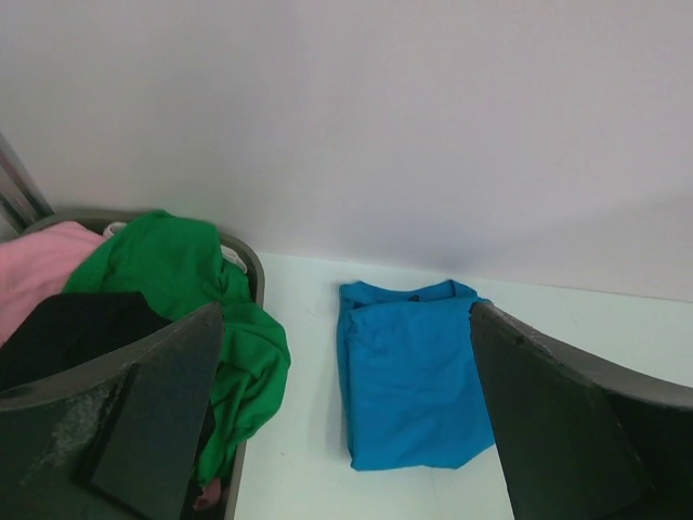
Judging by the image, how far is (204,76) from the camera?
1.001 ft

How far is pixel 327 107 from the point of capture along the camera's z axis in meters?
0.332

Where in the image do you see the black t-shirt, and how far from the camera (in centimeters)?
[76, 325], 32.6 centimeters

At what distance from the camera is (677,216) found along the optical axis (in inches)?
18.28

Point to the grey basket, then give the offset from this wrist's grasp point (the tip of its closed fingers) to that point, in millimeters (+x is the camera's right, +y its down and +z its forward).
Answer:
[252, 271], offset (-109, -9, 331)

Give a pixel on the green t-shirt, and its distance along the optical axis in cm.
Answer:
[173,265], 46.3 cm

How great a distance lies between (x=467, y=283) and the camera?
0.613 meters

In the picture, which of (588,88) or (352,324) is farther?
(352,324)

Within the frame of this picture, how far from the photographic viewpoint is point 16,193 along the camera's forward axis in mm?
405

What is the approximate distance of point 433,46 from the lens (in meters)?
0.280

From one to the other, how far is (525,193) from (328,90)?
234 millimetres

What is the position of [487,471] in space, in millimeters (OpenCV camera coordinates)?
(165, 249, 502)

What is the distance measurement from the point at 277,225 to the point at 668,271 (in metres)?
0.548

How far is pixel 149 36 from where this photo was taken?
277 mm

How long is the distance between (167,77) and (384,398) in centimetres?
37.9

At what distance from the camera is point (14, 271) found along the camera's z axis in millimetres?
393

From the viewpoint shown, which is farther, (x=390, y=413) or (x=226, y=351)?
(x=390, y=413)

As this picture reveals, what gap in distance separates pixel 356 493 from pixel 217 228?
13.33 inches

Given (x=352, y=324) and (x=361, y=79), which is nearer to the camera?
(x=361, y=79)

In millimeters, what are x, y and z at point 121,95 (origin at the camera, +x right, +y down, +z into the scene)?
(-176, -129, 323)
